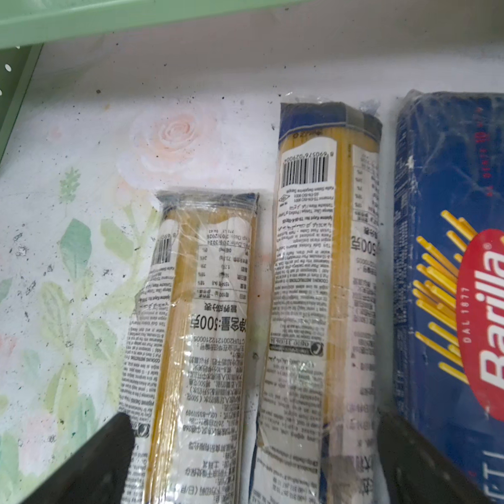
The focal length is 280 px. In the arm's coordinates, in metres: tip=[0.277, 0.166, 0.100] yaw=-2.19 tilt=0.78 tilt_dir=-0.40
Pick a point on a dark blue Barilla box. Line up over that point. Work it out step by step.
Dark blue Barilla box: at (471, 261)
Where the gripper would land: (276, 401)
Error right in the image ≈ 0.102 m
Error up in the image ≈ 0.064 m
Image right, in the arm's axes = (cos(yaw), sin(yaw)) = (cos(-2.19), sin(-2.19)) = (-0.580, -0.814)
Image up, in the arm's axes = (-sin(yaw), cos(yaw)) = (0.814, -0.580)
Move = error right · image right + error up · image up = 0.102 · (-0.580, -0.814) + 0.064 · (0.814, -0.580) = (-0.007, -0.120) m
Target = tip + move = (0.277, 0.166) + (-0.007, -0.120) = (0.270, 0.046) m
Distance to move = √((-0.007)² + (-0.120)²) = 0.120 m
Lined up before moving (within 0.02 m)? 0.120 ≥ 0.02, so no
